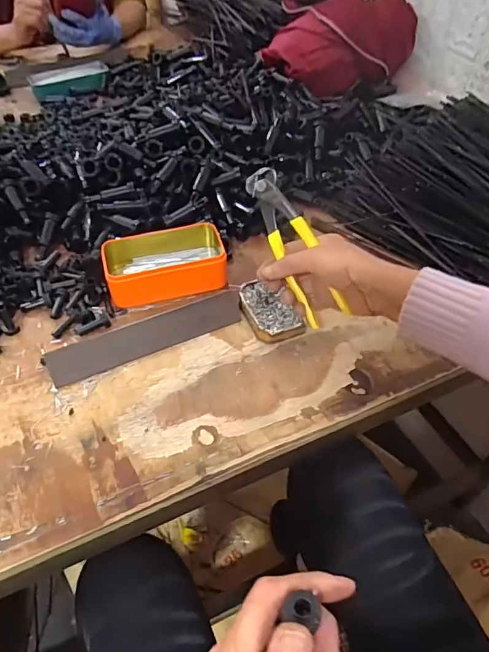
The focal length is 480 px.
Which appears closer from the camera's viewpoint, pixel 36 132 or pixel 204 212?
pixel 204 212

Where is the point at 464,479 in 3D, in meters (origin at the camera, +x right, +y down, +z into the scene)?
(0.495, 0.347, 1.078)

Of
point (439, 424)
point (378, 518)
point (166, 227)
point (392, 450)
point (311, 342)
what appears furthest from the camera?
point (392, 450)

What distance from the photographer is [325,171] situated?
28.95 inches

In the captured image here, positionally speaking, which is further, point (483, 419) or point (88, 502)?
point (483, 419)

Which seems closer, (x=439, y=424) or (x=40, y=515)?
(x=40, y=515)

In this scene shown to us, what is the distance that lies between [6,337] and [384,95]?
2.217 feet

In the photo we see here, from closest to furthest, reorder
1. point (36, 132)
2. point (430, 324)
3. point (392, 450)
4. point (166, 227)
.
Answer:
1. point (430, 324)
2. point (166, 227)
3. point (36, 132)
4. point (392, 450)

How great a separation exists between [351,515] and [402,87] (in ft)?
2.403

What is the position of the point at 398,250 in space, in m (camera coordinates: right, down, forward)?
(0.199, -0.097, 0.638)

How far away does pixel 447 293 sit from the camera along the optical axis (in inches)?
15.90

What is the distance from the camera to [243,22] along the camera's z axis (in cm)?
98.5

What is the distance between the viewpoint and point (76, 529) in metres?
0.399

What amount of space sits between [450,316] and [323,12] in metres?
0.639

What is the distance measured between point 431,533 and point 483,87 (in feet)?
2.554

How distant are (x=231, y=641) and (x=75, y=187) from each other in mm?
592

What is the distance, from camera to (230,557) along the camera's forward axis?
105.6cm

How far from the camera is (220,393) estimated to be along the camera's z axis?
0.499 metres

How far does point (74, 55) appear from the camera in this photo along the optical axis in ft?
3.555

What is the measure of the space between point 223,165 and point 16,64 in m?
0.673

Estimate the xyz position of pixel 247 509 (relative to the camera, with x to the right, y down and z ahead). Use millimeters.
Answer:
(8, 439, 1129)

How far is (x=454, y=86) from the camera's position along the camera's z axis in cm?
81.7

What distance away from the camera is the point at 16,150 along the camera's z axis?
673mm
